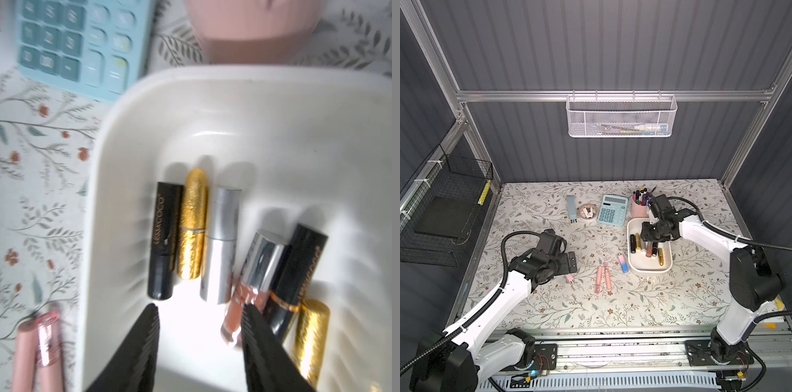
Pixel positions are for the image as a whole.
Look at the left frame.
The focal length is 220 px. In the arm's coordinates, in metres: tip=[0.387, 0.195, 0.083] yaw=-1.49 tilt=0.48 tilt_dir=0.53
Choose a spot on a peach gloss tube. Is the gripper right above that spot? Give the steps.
Peach gloss tube: at (252, 281)
Spot straight below the gripper: (222, 270)
Gap right in the picture ≈ 0.020 m
Gap up in the picture ≈ -0.005 m
Picture right, in the arm's axes = (cos(yaw), sin(yaw)) = (cos(-1.49), sin(-1.49)) = (0.081, -0.997)
Picture up, in the arm's axes = (-sin(yaw), cos(yaw)) = (0.997, 0.081)
Move = gap right × picture right + gap up × picture up = 0.020 × (0.081, -0.997) + (-0.005) × (0.997, 0.081) = (-0.003, -0.020) m
Target = tip + move = (0.387, 0.195) + (-0.003, -0.020) = (0.384, 0.175) m
Distance to move = √((-0.003)² + (-0.020)²) = 0.02022 m
Lined up (within 0.02 m)? 0.02022 ≥ 0.02, so no
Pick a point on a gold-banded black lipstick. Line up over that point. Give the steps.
Gold-banded black lipstick: at (296, 271)
Spot straight below the gripper: (222, 270)
Gap right in the picture ≈ 0.046 m
Gap up in the picture ≈ 0.004 m
Picture right, in the arm's axes = (cos(yaw), sin(yaw)) = (cos(-1.49), sin(-1.49)) = (0.081, -0.997)
Picture up, in the arm's axes = (-sin(yaw), cos(yaw)) = (0.997, 0.081)
Move = gap right × picture right + gap up × picture up = 0.046 × (0.081, -0.997) + 0.004 × (0.997, 0.081) = (0.008, -0.046) m
Target = tip + move = (0.387, 0.195) + (0.008, -0.046) = (0.395, 0.149) m
Distance to move = √(0.008² + (-0.046)²) = 0.047 m
Already lined up (within 0.02 m)? 0.047 ≥ 0.02, so no
